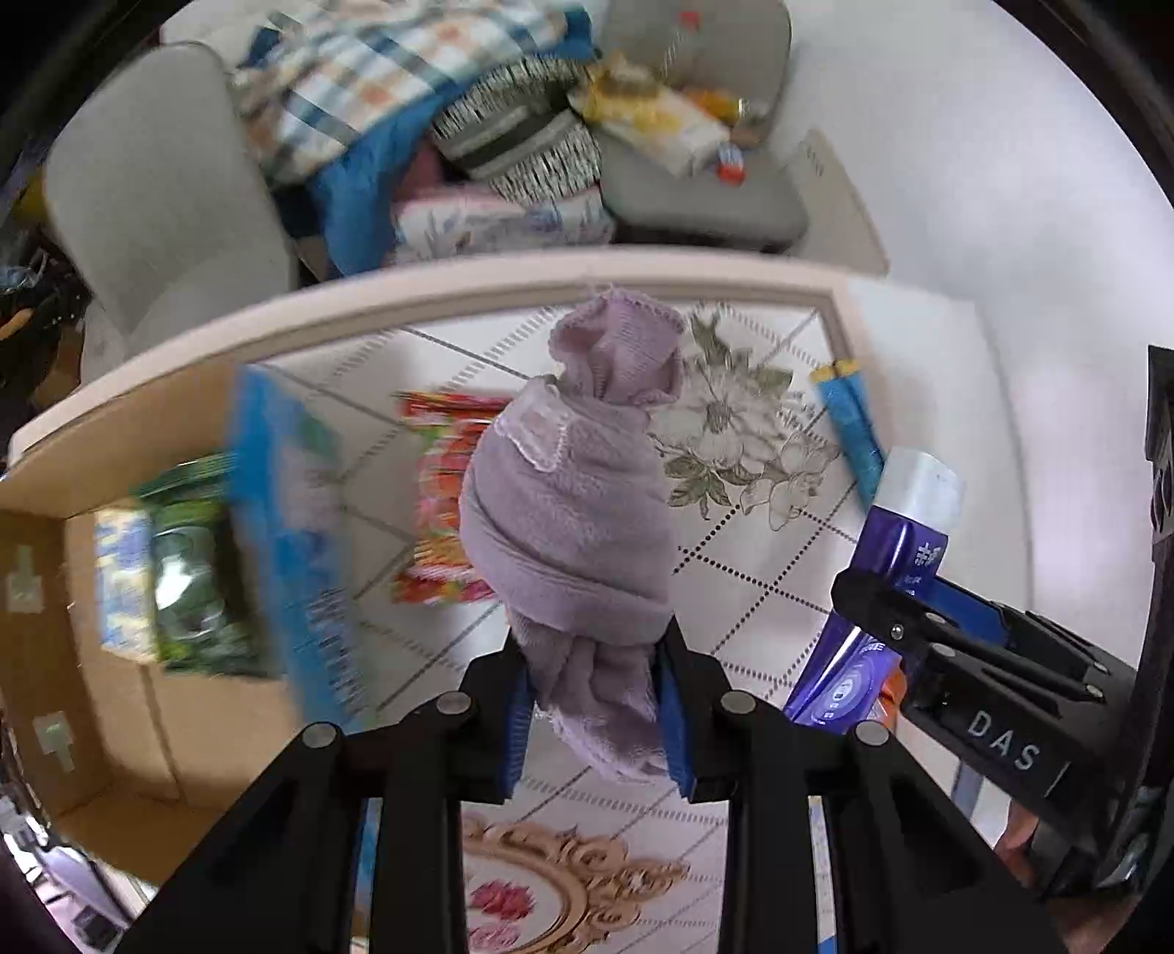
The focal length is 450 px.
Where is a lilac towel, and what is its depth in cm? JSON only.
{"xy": [564, 511], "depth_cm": 9.7}
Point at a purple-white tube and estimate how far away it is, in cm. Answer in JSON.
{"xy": [915, 511], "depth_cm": 13.9}
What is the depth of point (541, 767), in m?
0.233
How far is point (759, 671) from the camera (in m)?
0.264
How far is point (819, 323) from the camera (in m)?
0.304
